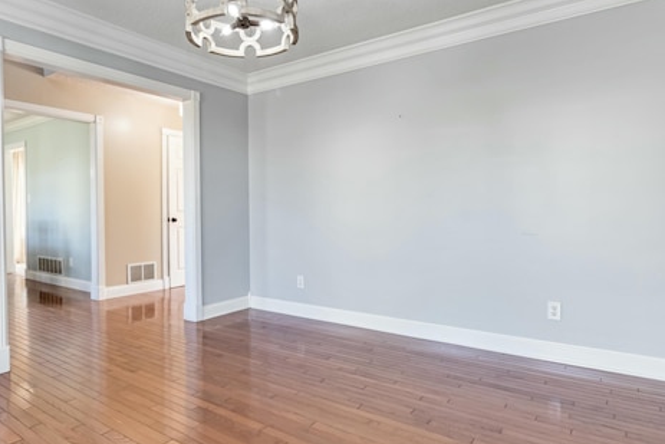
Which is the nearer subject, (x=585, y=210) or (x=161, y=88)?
(x=585, y=210)

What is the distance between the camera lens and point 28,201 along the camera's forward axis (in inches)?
254

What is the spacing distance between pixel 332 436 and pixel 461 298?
182cm

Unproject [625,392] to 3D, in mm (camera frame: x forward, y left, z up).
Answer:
(2669, -1700, -1003)

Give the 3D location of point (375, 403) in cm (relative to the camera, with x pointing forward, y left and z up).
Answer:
(247, -24, -103)

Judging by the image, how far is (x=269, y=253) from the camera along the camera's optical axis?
4.62 metres

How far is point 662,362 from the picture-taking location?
9.36ft

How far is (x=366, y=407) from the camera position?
2.41 meters

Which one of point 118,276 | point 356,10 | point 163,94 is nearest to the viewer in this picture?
point 356,10

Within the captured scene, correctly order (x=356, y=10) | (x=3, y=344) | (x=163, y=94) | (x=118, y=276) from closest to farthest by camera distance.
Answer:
1. (x=3, y=344)
2. (x=356, y=10)
3. (x=163, y=94)
4. (x=118, y=276)

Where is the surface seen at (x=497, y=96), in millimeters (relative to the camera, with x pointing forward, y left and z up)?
(3379, -1212, 923)

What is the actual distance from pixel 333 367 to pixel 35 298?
4.26m

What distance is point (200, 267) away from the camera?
4.17m

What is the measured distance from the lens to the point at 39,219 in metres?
6.23

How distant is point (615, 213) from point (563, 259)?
1.38 ft

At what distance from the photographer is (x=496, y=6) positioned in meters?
3.28

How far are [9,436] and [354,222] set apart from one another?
294cm

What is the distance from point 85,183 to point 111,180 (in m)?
0.52

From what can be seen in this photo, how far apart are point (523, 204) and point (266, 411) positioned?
7.51 ft

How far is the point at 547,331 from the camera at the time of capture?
10.5ft

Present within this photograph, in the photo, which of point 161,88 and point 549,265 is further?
point 161,88

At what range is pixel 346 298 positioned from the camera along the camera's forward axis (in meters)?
4.13

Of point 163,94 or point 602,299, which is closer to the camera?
point 602,299
